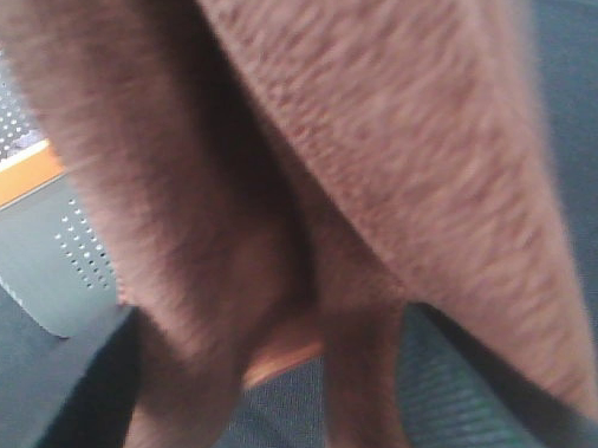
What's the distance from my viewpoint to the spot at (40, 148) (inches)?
15.0 inches
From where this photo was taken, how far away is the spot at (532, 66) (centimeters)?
68.5 centimeters
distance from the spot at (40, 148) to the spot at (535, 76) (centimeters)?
53.5 centimeters
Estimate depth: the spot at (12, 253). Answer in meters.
0.425 meters
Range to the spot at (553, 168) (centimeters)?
56.5 centimeters
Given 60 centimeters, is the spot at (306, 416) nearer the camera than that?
yes
